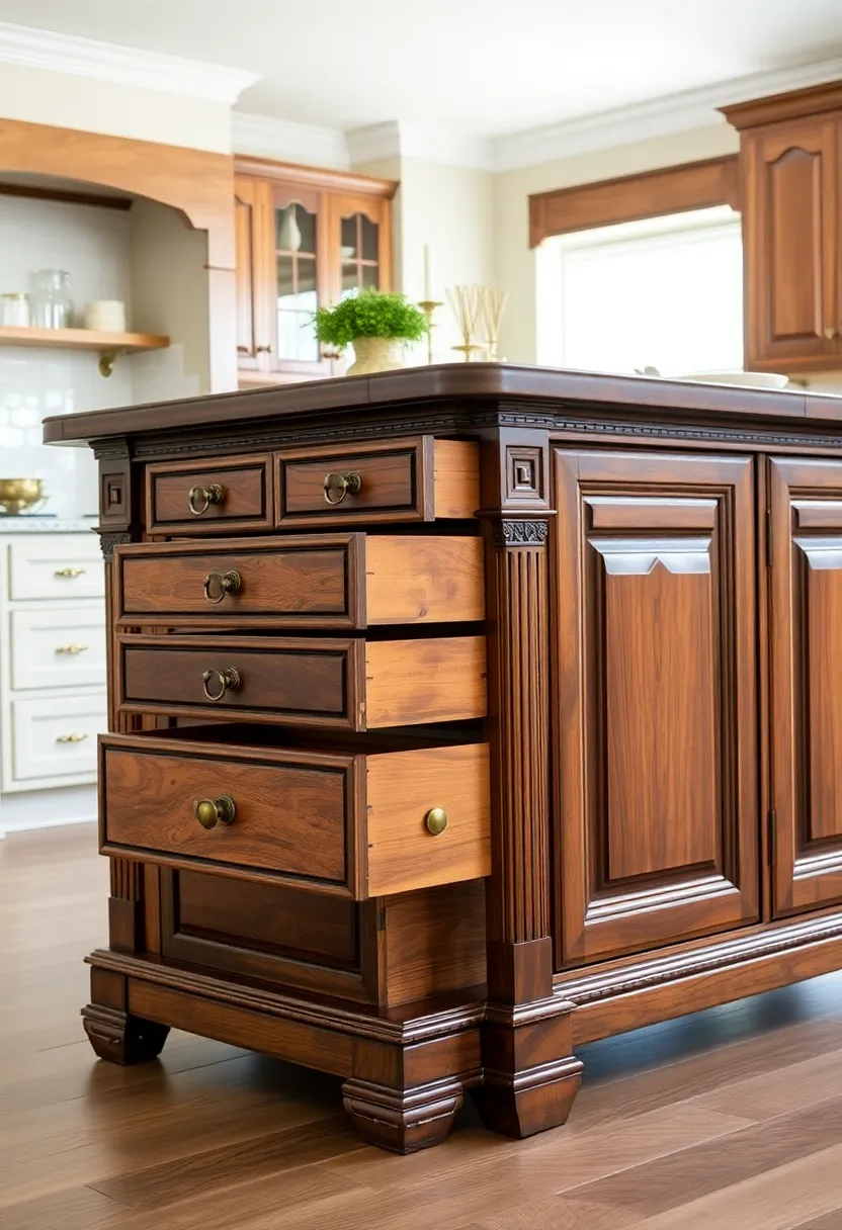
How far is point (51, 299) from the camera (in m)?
5.14
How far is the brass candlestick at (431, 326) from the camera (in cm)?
282.6
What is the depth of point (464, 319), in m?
2.90
